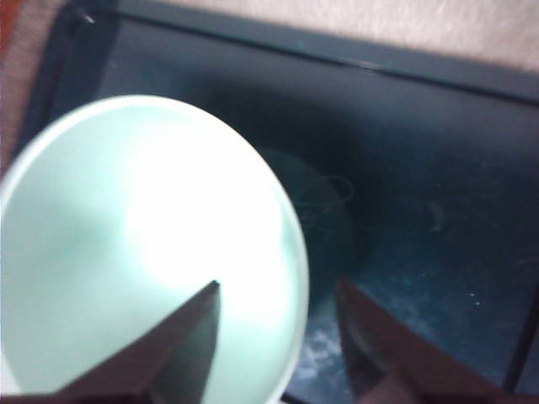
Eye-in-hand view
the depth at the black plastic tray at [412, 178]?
around 15.0 centimetres

